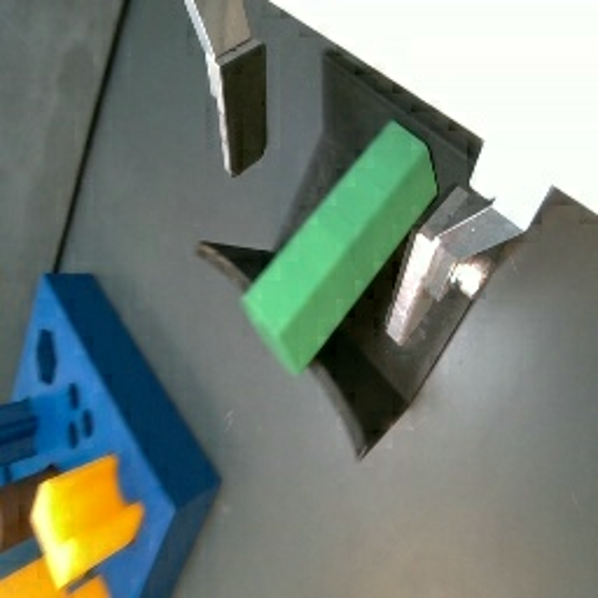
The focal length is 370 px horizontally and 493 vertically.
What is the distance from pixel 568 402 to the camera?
176mm

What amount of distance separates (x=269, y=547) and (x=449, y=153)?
0.770ft

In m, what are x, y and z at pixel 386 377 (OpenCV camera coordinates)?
(0.056, 0.033, 0.215)

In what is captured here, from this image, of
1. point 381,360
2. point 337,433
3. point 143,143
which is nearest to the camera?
point 381,360

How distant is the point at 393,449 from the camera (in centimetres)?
22.2

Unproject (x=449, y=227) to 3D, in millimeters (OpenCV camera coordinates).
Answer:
(44, -15, 101)

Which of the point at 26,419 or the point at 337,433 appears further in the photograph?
the point at 26,419

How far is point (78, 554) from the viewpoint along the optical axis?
23.7cm

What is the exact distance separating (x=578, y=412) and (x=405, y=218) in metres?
0.109

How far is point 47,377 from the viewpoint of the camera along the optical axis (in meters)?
0.359

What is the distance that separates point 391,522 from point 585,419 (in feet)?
0.365

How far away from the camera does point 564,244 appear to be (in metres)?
0.176

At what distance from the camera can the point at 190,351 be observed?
31.4cm

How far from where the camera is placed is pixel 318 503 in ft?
0.821

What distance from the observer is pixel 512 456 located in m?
0.189

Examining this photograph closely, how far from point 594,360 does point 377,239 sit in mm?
111

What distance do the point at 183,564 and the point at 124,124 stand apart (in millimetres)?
313

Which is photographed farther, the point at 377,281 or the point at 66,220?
the point at 66,220

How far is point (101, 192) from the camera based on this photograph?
0.381 m

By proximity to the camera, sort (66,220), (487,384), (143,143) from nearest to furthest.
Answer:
(487,384) < (143,143) < (66,220)

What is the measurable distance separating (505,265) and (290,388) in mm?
146

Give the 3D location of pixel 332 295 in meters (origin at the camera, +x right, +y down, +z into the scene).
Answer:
(0.018, -0.002, 0.164)

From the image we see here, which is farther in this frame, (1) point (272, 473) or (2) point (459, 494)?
(1) point (272, 473)
